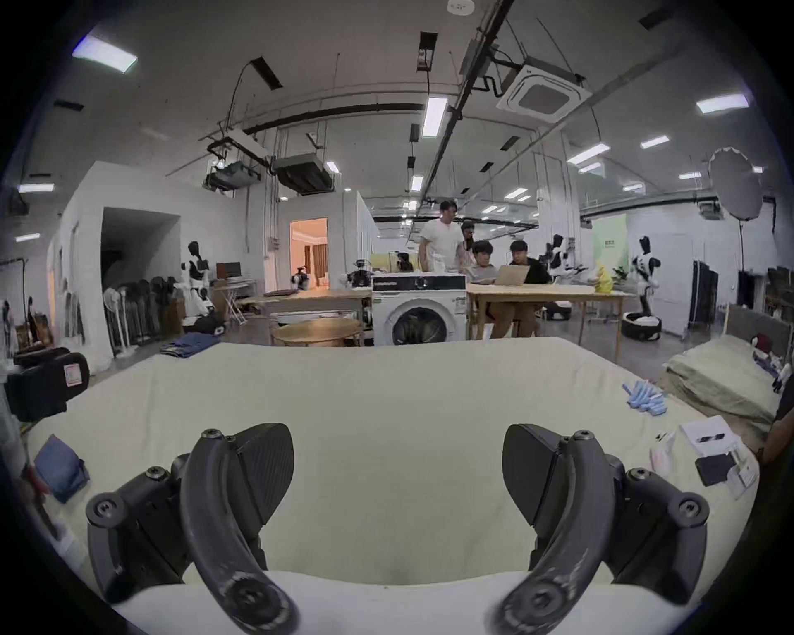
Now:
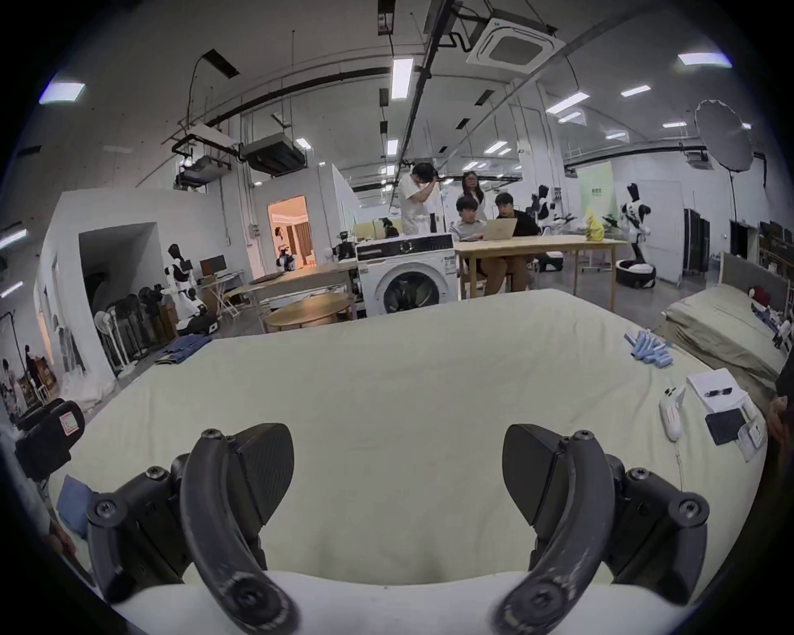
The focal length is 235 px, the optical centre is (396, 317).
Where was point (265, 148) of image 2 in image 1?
[296, 165]
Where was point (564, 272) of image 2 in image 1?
[571, 322]
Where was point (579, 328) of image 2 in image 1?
[579, 374]
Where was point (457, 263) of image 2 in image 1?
[467, 304]
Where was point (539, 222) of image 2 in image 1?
[550, 271]
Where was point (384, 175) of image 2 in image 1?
[406, 209]
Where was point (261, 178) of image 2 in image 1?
[288, 194]
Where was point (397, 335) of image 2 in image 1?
[404, 365]
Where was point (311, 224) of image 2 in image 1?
[329, 247]
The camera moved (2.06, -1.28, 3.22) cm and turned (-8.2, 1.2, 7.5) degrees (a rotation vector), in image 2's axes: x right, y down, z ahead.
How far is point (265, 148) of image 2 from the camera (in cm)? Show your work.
In image 1: (296, 165)
Lens distortion: too large to triangulate
Depth by eye ≈ 361.4 cm
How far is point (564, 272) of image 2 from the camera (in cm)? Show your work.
In image 1: (571, 322)
Lens distortion: too large to triangulate
Depth by eye ≈ 347.8 cm
